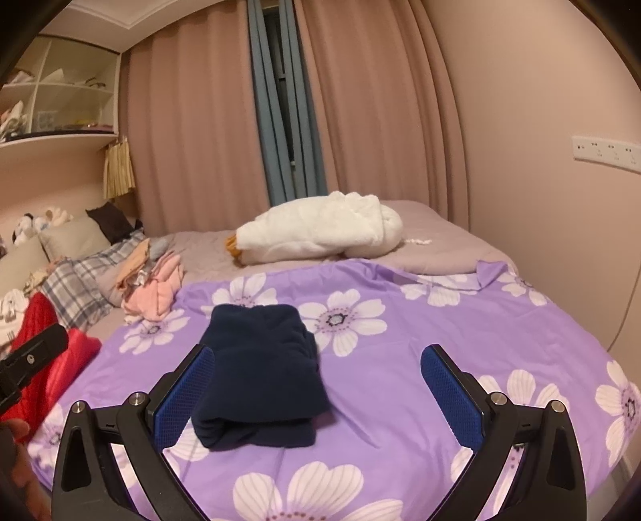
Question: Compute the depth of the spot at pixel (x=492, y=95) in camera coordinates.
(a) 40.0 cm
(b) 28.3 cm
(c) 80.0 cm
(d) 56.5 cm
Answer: (c)

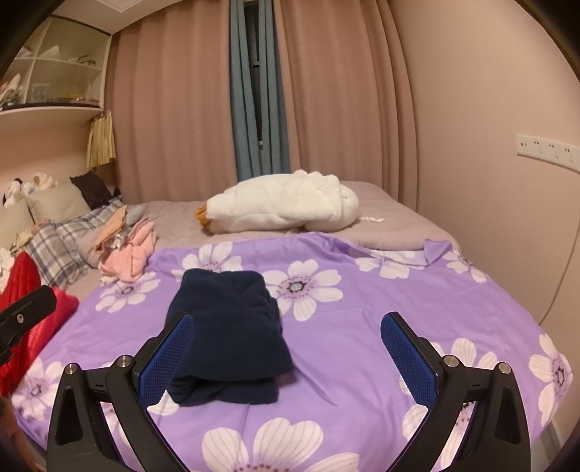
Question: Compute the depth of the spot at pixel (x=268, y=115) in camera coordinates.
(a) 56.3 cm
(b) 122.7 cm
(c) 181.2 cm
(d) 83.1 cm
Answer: (b)

